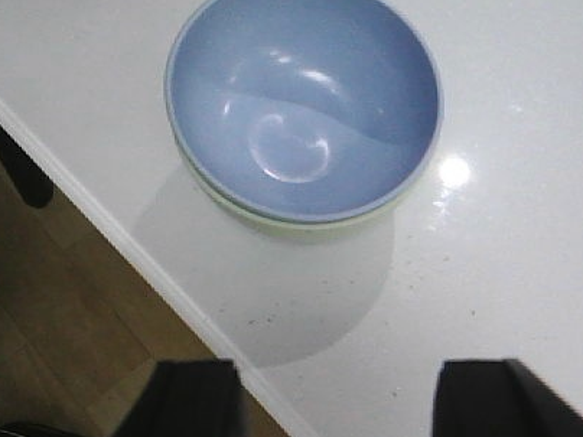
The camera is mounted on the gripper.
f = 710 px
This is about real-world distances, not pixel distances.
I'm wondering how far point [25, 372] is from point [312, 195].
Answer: Approximately 35.9 in.
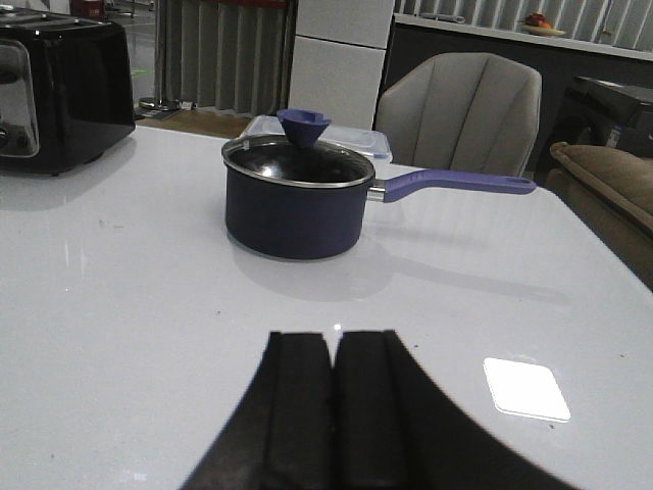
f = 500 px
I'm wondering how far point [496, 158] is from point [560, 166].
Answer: Approximately 12.3 in.
